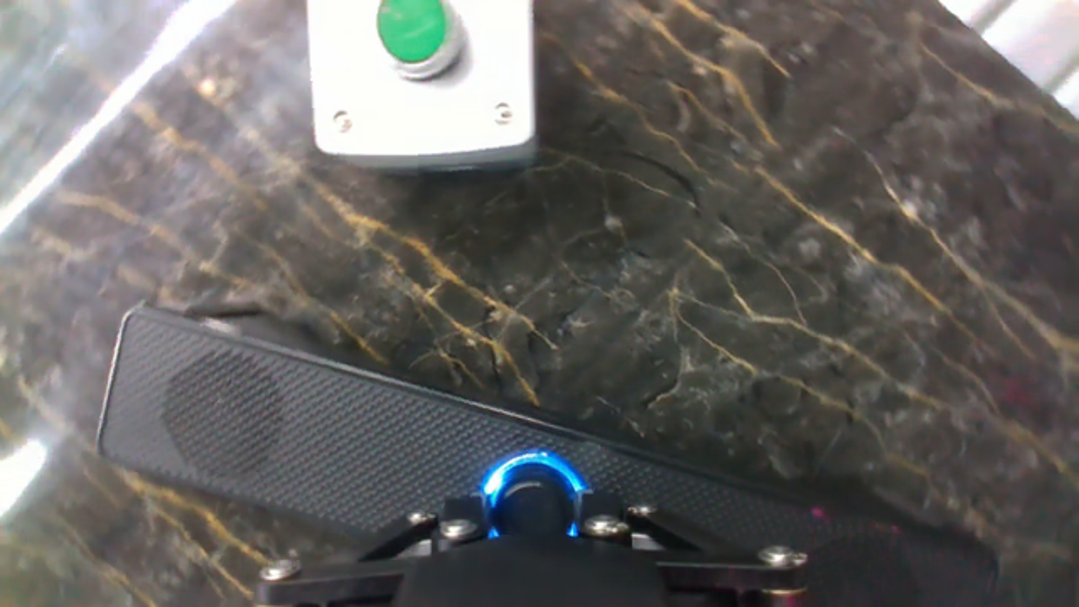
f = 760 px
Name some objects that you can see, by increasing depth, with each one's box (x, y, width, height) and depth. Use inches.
1. white box with green button: [307, 0, 229, 169], 9.6 in
2. black soundbar speaker: [98, 307, 898, 300], 10.6 in

